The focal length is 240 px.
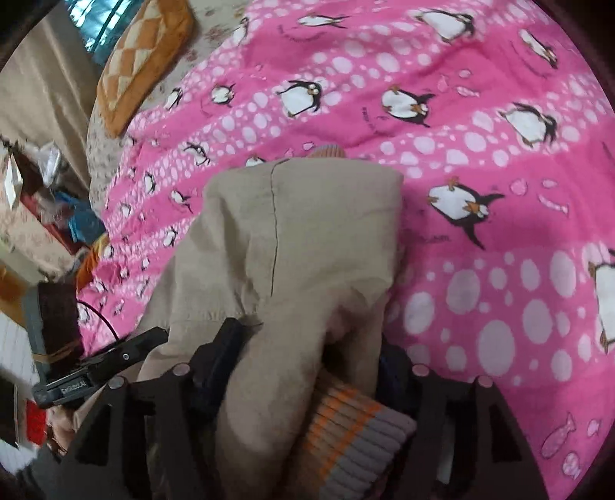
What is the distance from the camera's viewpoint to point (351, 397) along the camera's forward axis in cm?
6.8

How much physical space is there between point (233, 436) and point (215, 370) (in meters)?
0.026

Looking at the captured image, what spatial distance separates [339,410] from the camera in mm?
65

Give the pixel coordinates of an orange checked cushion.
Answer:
(142, 58)

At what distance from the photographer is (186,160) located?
32.9cm

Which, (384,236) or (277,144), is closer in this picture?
(384,236)

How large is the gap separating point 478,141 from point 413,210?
3.33 inches

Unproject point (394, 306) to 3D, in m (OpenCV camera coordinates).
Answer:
(0.049, 0.022, 0.109)

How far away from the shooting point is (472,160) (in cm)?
12.1

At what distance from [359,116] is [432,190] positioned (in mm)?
114

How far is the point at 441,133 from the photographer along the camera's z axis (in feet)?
0.488

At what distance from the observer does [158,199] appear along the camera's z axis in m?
0.404

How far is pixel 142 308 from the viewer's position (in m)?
0.306

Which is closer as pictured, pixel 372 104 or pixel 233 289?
pixel 233 289

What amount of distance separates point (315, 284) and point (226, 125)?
0.844 ft

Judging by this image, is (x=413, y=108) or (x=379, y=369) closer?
(x=379, y=369)

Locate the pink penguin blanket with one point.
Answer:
[481,115]

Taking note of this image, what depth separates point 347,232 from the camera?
120 millimetres

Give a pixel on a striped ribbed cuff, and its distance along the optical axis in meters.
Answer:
(358, 435), 0.056 meters

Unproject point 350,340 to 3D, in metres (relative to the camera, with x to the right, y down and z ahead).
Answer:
(0.023, 0.033, 0.095)
